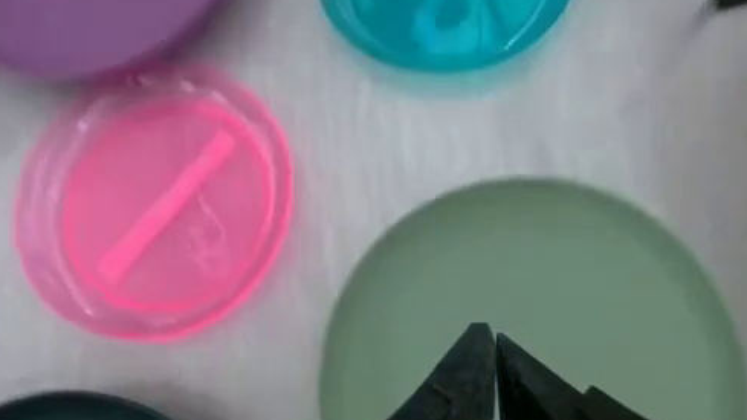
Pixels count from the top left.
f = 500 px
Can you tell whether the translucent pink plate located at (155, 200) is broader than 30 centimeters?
no
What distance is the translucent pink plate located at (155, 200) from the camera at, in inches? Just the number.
11
